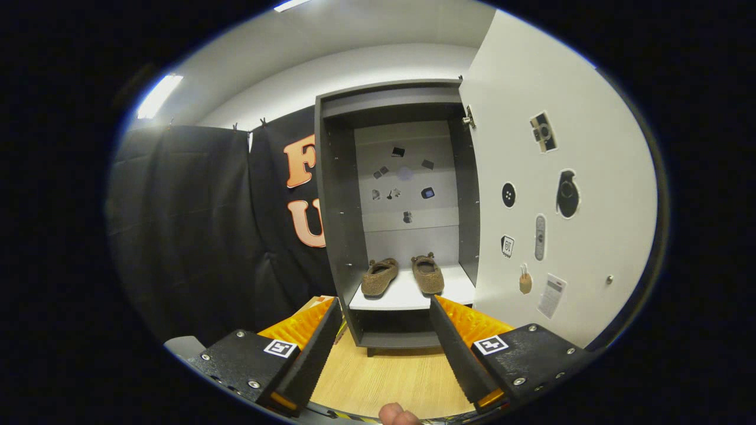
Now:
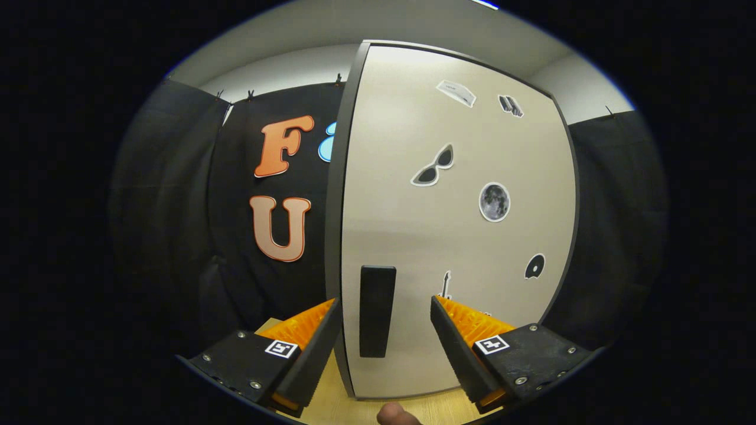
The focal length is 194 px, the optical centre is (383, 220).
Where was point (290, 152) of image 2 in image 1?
[311, 165]
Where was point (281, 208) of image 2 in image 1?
[312, 207]
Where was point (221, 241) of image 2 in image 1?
[269, 242]
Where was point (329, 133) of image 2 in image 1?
hidden
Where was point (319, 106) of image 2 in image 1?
hidden
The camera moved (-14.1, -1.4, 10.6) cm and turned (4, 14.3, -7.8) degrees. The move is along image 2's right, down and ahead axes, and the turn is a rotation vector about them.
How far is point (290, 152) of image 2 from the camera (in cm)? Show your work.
Same point in image 1: (311, 165)
Lens distortion: too large to triangulate
Depth ~ 67.6 cm
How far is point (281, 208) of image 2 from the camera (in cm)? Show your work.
Same point in image 1: (312, 207)
Lens distortion: too large to triangulate
Depth ~ 68.9 cm
